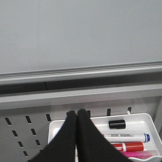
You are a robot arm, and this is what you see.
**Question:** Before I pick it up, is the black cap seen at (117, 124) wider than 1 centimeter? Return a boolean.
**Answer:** True

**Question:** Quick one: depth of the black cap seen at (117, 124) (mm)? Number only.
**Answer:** 362

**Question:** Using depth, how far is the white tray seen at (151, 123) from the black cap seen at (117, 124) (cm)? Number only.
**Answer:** 7.4

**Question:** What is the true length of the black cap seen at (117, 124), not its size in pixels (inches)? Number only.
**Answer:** 1.5

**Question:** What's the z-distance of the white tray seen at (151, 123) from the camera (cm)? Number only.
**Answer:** 36.2

